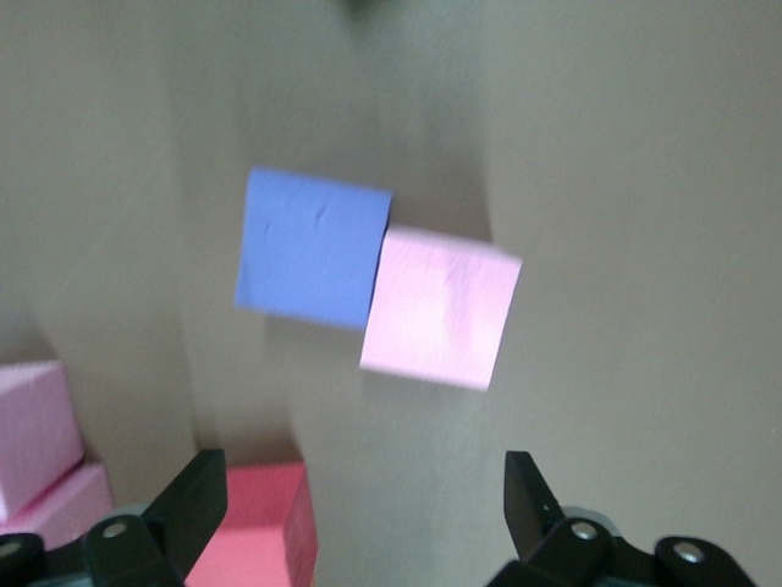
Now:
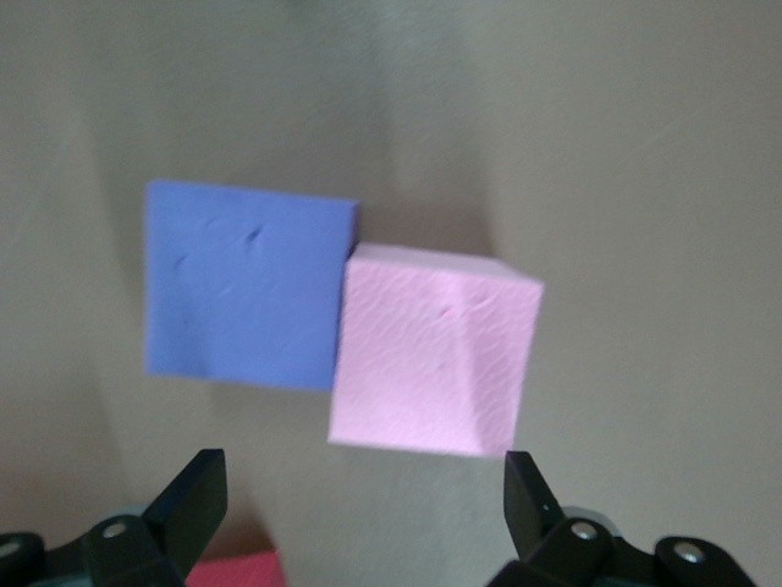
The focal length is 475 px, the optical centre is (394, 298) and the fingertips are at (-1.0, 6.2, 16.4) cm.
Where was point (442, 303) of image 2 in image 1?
[447, 274]
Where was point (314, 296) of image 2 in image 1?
[358, 261]
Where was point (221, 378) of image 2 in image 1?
[287, 314]
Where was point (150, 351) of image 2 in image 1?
[241, 290]
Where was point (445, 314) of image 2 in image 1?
[449, 282]
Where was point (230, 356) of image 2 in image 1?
[295, 298]
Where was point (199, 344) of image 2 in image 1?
[275, 288]
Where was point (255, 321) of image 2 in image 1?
[316, 275]
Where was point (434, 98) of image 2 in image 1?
[454, 115]
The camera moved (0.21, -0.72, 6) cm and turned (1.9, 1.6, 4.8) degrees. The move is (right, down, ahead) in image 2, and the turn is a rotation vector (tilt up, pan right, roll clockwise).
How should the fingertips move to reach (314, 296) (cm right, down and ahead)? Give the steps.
In image 1: (358, 261)
Lens distortion: small
With the camera's turn undone = (358, 261) rotated by (-1.9, -1.6, -4.8) degrees = (342, 280)
Parallax in x = 342 - 314 = 28 px
Pixels from centre = 342 - 394 = -52 px
Depth = (focal length · move right - pixels from centre · move ahead) / parallax = (475 · 0.21 - (-52) · 6) / 28 = (99.75 - (-312)) / 28 = 411.75 / 28 = 14.7 cm
Right of the camera = (x - centre x) · depth / focal length = (314 - 394) · 14.7 / 475 = -2.5 cm
Down from the camera = (y - centre y) · depth / focal length = (296 - 298) · 14.7 / 475 = -0.1 cm
Offset = (right, down, depth) - fingertips = (-2.5, -0.1, 14.7) - (-1.0, 6.2, 16.4) = (-1.5, -6.3, -1.7) cm
If I closed now, would that point be between the fingertips? no
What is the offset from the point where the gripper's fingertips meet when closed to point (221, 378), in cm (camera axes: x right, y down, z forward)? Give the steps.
In image 1: (287, 314)
Lens distortion: small
With the camera's turn undone = (287, 314) rotated by (-1.9, -1.6, -4.8) degrees = (275, 339)
Parallax in x = 275 - 221 = 54 px
Pixels from centre = 275 - 394 = -119 px
Depth = (focal length · move right - pixels from centre · move ahead) / parallax = (475 · 0.21 - (-119) · 6) / 54 = (99.75 - (-714)) / 54 = 813.75 / 54 = 15.1 cm
Right of the camera = (x - centre x) · depth / focal length = (221 - 394) · 15.1 / 475 = -5.5 cm
Down from the camera = (y - centre y) · depth / focal length = (378 - 298) · 15.1 / 475 = 2.5 cm
Offset = (right, down, depth) - fingertips = (-5.5, 2.5, 15.1) - (-1.0, 6.2, 16.4) = (-4.5, -3.7, -1.3) cm
If I closed now, would that point be between the fingertips? no
